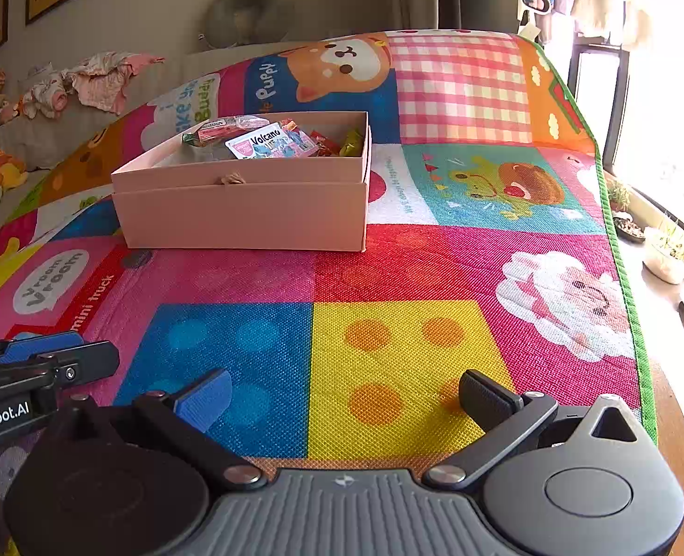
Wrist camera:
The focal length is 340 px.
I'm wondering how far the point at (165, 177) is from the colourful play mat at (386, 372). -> Roughly 199 mm in a straight line.
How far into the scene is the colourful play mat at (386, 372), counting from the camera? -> That's 160 mm.
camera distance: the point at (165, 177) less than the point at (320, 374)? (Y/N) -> N
